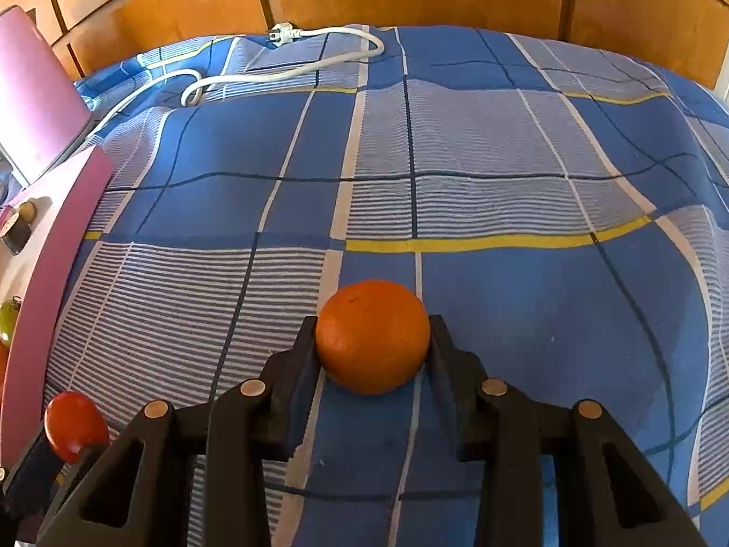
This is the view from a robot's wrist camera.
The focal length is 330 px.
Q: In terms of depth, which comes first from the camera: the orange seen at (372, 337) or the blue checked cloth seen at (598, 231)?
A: The orange
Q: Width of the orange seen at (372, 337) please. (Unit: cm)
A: 3.7 cm
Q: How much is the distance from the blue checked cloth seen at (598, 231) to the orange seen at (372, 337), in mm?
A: 132 mm
